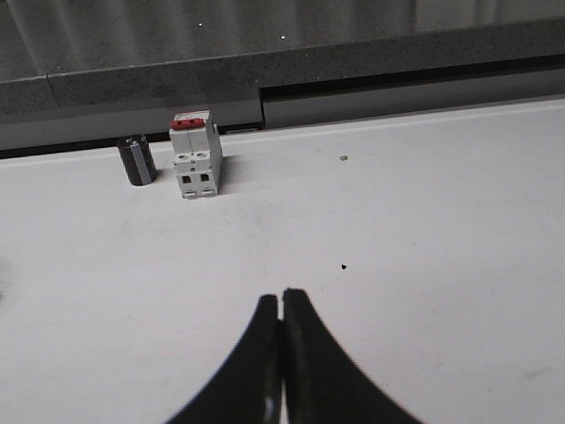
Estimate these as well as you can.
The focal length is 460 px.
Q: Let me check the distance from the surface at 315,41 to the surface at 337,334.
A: ~33.3 centimetres
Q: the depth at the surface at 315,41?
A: ~50.4 centimetres
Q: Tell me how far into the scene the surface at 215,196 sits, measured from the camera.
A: ~45.5 centimetres
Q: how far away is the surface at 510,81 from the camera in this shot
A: ~54.4 centimetres
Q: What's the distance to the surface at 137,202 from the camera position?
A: ~46.0 centimetres
